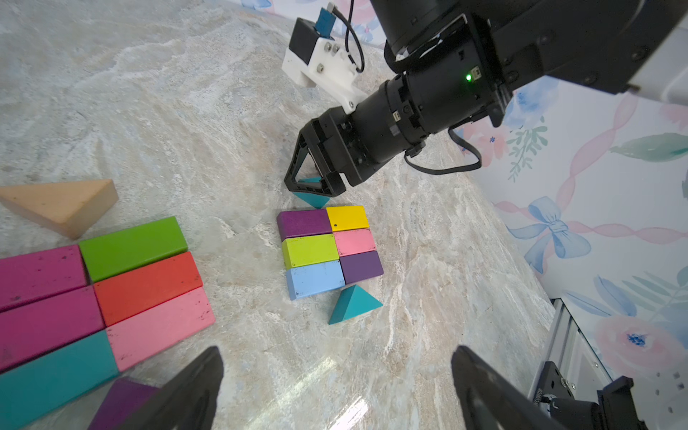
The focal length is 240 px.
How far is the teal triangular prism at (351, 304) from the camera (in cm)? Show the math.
True span ≈ 3.0 cm
Opposite edges: (345, 288), (356, 316)
Span in pixels = √((356 − 345)² + (316 − 288)²) = 30 px
Distance = focal length × true span / span in pixels = 240 × 3.0 / 30 = 24.0 cm
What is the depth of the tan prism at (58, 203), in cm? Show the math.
True span ≈ 3.4 cm
Opposite edges: (57, 182), (61, 234)
Span in pixels = √((61 − 57)² + (234 − 182)²) = 52 px
Distance = focal length × true span / span in pixels = 240 × 3.4 / 52 = 15.7 cm
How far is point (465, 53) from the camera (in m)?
0.164
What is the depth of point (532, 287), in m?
0.525
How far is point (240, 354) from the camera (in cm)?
20.4
